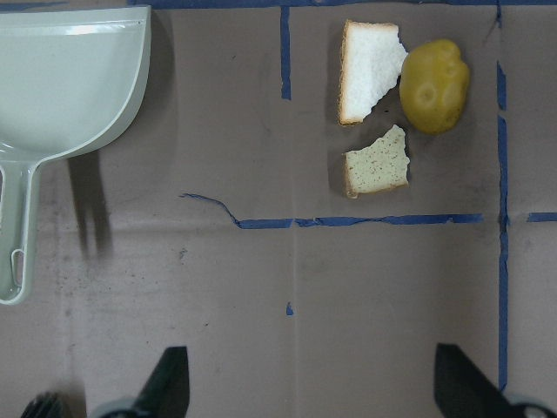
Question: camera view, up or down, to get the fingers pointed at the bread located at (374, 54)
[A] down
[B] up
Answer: [B]

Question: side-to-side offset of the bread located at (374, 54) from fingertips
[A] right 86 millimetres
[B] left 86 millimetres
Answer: [A]

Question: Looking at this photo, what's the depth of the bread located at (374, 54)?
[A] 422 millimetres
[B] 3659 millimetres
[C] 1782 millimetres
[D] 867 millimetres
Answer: [A]

